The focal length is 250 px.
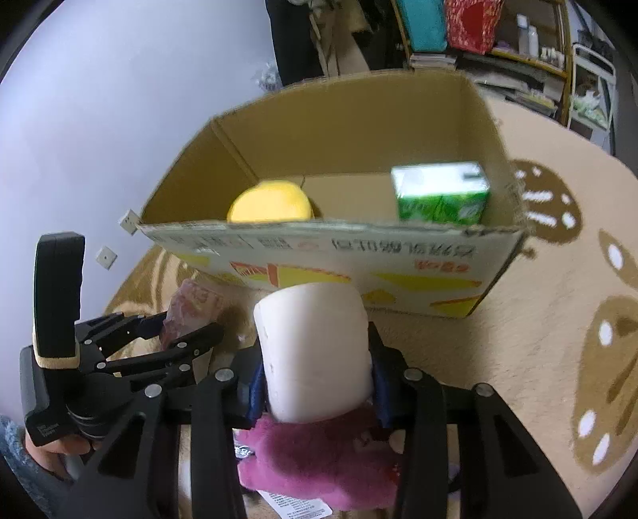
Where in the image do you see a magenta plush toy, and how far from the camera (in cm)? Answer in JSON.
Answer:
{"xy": [319, 467], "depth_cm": 9.4}

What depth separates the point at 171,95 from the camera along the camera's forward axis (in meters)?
0.699

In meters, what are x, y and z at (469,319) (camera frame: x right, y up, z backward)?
(0.108, -0.039, -0.149)

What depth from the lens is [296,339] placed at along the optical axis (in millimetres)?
83

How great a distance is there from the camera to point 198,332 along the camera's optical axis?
157 millimetres

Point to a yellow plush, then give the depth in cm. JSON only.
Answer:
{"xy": [270, 202], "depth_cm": 20.3}

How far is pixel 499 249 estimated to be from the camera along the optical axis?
0.072 m

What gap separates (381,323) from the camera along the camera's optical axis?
6.78 inches

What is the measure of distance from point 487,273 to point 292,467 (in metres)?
0.131

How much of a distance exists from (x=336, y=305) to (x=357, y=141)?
6.88 inches

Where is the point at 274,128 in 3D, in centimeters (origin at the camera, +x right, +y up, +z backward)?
(-4.3, 13.4, -21.3)

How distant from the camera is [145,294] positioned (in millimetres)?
300

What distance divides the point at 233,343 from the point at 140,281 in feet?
0.788

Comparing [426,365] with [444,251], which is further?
[426,365]

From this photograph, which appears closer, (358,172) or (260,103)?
(260,103)

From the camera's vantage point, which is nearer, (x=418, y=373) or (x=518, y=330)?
(x=418, y=373)

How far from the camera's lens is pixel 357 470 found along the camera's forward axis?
91 millimetres

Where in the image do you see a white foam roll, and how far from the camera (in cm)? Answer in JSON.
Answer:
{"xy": [314, 351], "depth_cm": 8.1}

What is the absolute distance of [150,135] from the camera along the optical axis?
29.00 inches

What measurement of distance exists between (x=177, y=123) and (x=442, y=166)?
1093 millimetres

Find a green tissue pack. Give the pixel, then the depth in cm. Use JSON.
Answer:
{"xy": [440, 193], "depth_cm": 11.3}
